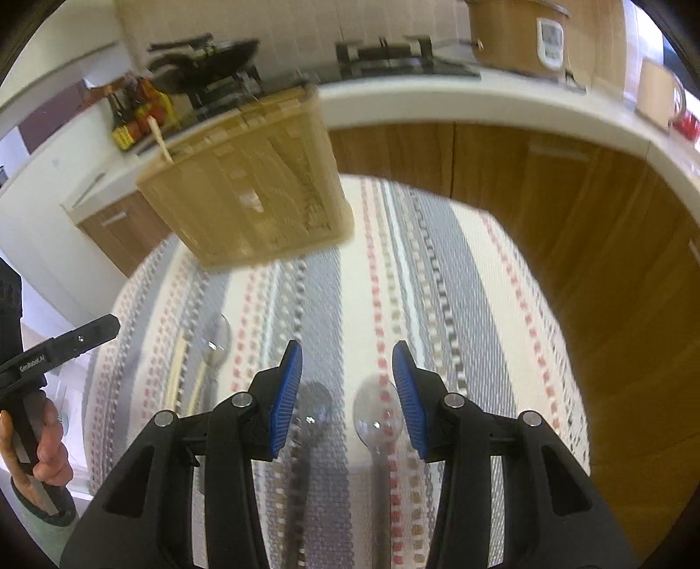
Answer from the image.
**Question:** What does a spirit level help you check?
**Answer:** Whether a surface is level

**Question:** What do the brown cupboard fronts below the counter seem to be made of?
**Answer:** Wood, or a wood-look finish

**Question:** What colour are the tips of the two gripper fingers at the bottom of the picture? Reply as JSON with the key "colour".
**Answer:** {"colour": "blue"}

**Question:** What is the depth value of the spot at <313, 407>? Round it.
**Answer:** 18 centimetres

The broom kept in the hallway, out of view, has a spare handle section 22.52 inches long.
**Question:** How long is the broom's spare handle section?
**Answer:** The spare handle section is 22.52 inches long.

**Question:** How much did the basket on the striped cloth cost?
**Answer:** Can't tell from the photo.

